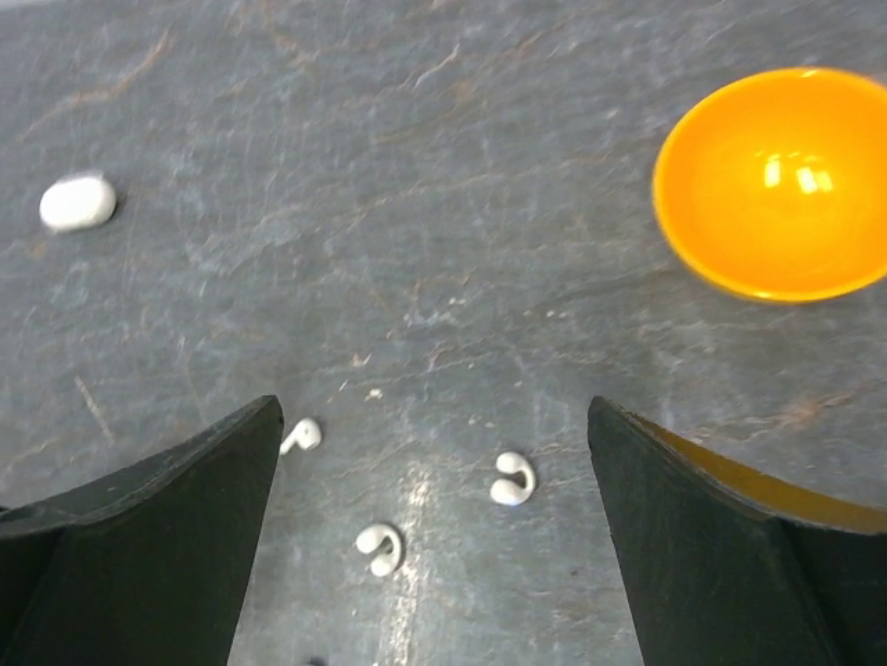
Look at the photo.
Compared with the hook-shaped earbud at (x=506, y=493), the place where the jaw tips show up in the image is higher.
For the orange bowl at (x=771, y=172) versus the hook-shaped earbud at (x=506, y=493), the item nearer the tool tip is the hook-shaped earbud.
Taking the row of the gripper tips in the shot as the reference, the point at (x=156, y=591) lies below it.
